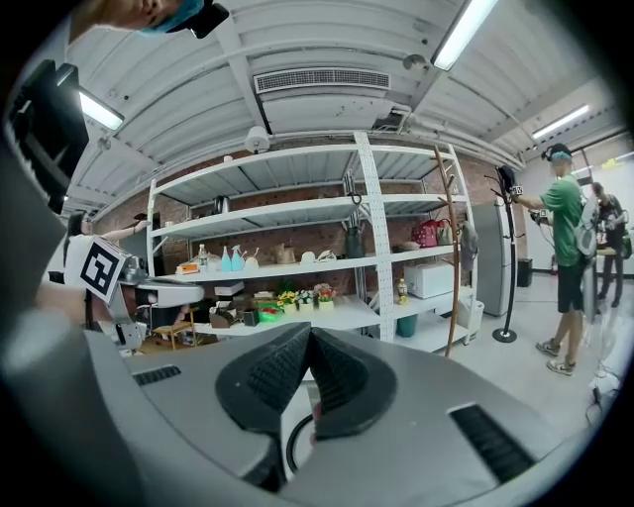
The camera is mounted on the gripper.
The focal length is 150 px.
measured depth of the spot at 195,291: 0.200m
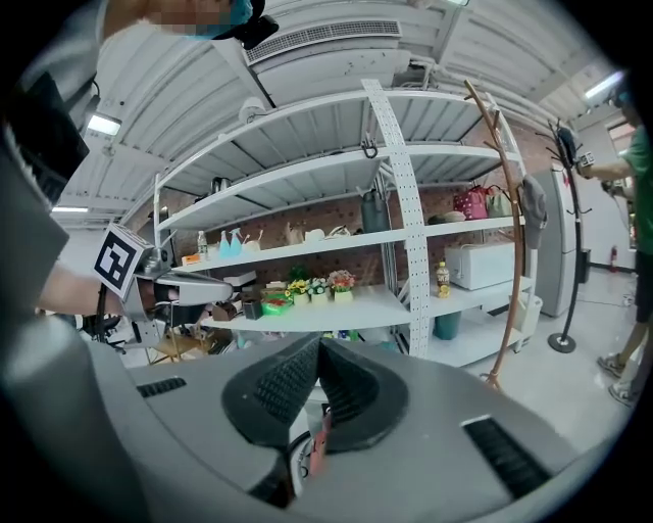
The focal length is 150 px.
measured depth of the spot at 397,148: 0.635m
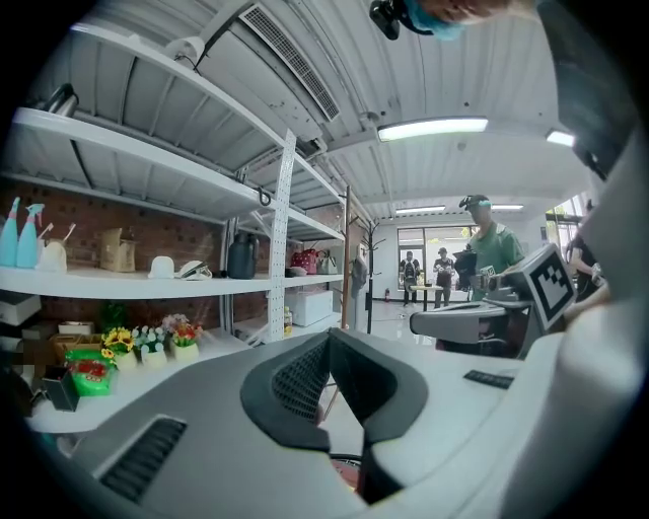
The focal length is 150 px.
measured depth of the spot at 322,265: 1.449m
